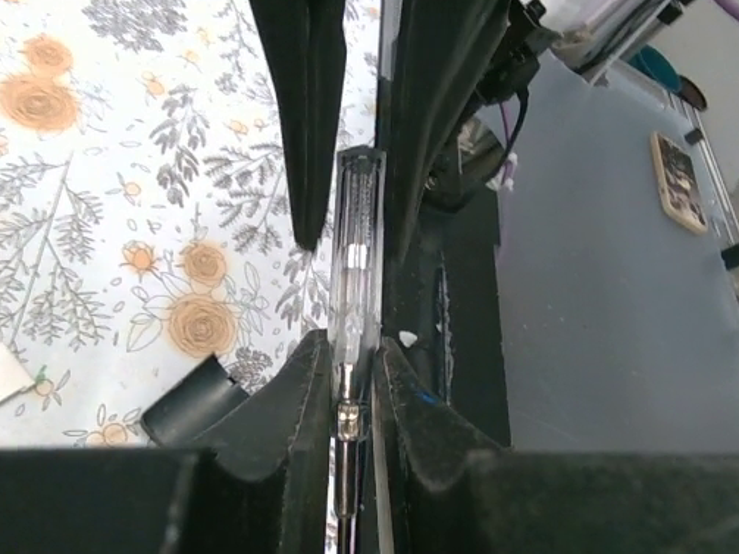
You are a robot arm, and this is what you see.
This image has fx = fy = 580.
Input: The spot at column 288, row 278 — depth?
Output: 15.0in
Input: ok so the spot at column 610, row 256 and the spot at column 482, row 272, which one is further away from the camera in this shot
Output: the spot at column 610, row 256
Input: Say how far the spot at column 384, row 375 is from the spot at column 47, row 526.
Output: 3.3in
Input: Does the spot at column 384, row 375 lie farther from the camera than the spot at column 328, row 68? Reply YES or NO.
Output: NO
